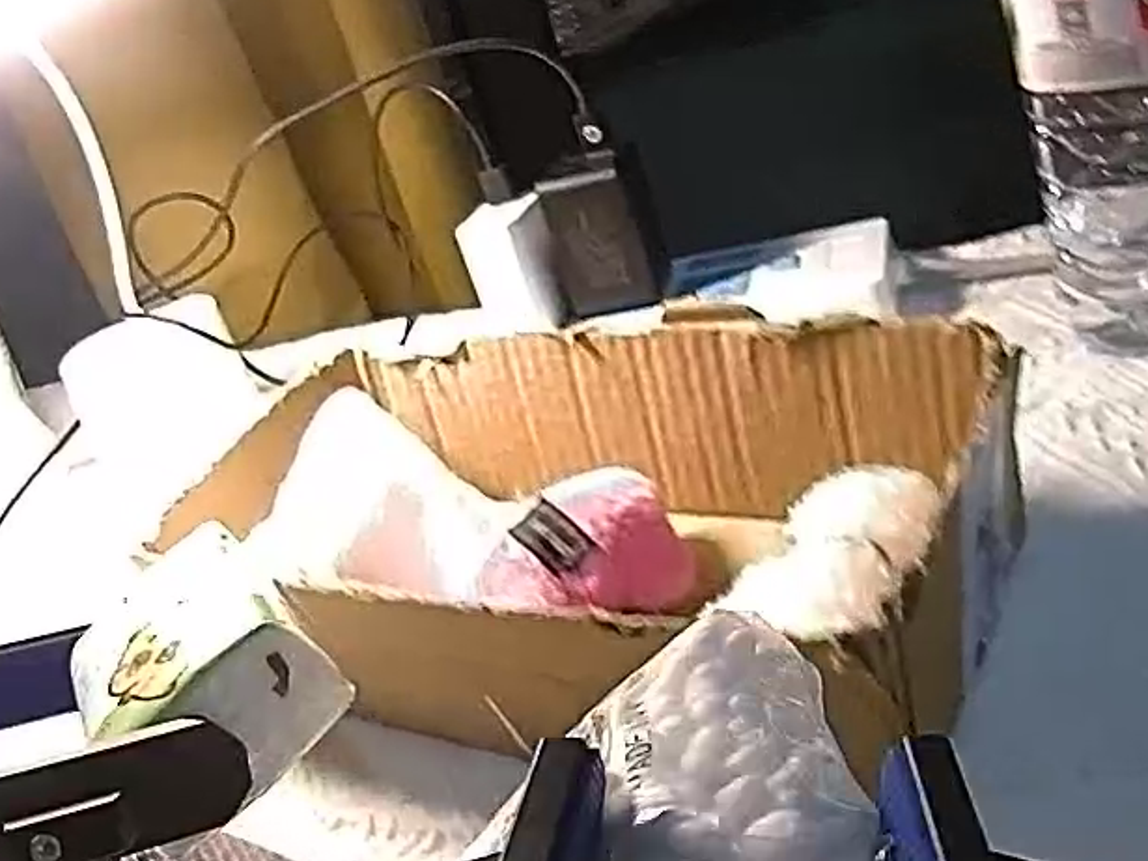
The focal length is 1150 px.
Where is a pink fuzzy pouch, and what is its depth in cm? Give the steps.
Position in the image: (594, 536)
Opposite edges: (502, 537), (683, 541)
Apparent size = √((683 − 502)² + (541 − 537)²) = 181 px
Actual size ≈ 5.4 cm
Depth = focal length × actual size ÷ apparent size = 1150 × 5.4 ÷ 181 = 34.3 cm
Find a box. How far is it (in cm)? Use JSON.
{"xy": [730, 411], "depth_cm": 36.1}
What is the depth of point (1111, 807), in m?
0.244
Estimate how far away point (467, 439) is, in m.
0.417
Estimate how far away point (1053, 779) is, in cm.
25.6
